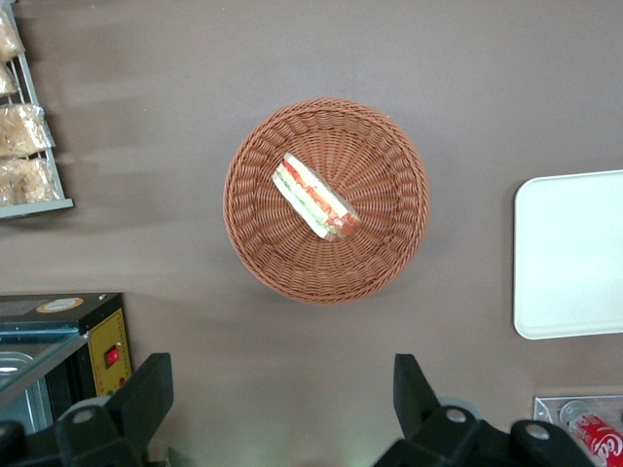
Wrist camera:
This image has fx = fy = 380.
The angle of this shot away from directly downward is 11°.
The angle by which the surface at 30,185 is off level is 11°.
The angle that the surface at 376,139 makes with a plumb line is 30°.
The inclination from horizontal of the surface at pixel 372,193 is 2°.
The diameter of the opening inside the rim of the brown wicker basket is 0.27 meters.
